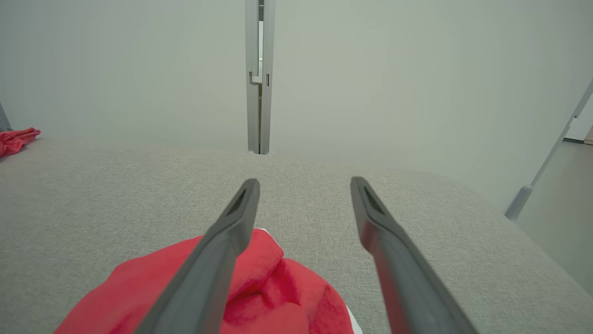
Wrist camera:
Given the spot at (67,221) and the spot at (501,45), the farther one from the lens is the spot at (501,45).
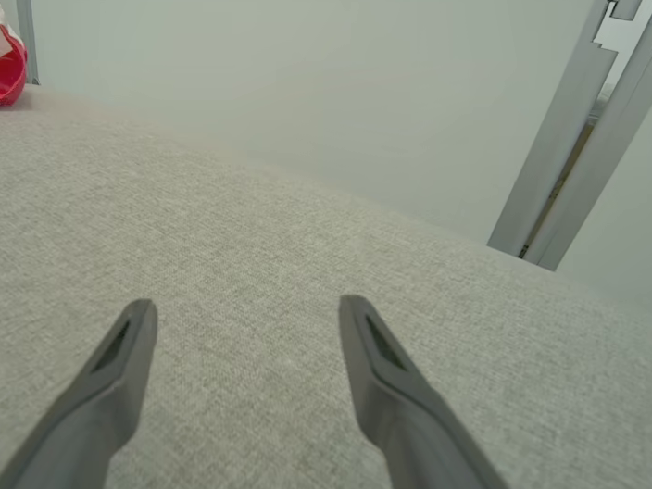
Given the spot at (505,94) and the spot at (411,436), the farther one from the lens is the spot at (505,94).
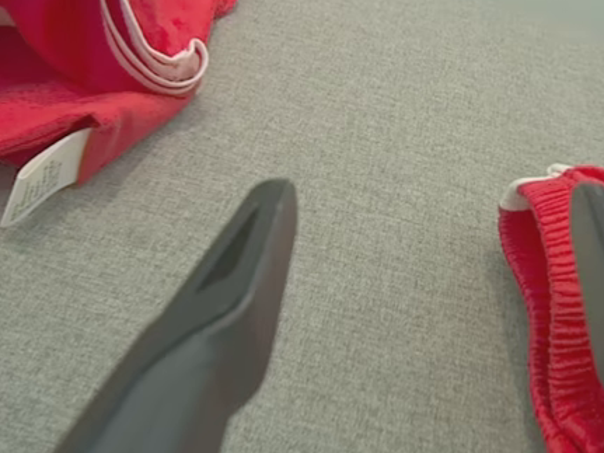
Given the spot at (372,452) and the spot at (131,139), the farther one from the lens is the spot at (131,139).
